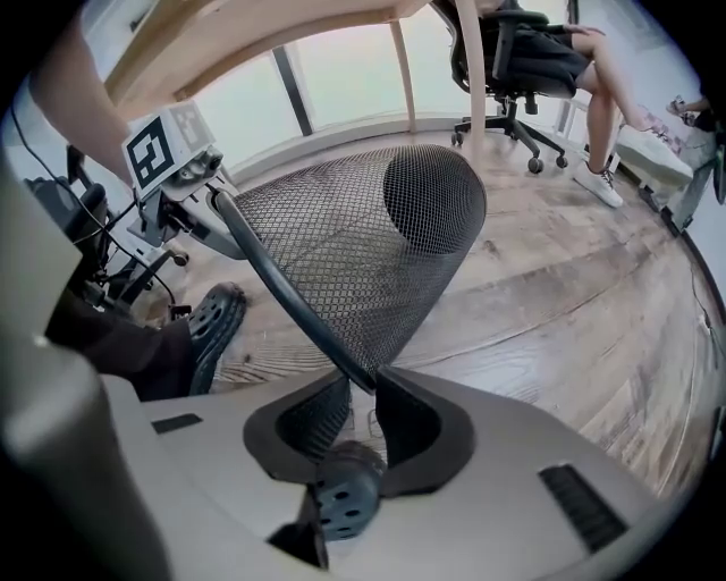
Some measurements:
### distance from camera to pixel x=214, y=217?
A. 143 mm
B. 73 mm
A

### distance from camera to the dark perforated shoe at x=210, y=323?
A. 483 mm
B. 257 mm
B

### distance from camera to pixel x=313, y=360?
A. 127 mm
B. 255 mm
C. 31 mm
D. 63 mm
B

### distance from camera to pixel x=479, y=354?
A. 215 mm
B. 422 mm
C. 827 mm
A

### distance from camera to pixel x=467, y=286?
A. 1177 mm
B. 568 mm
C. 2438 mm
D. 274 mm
D

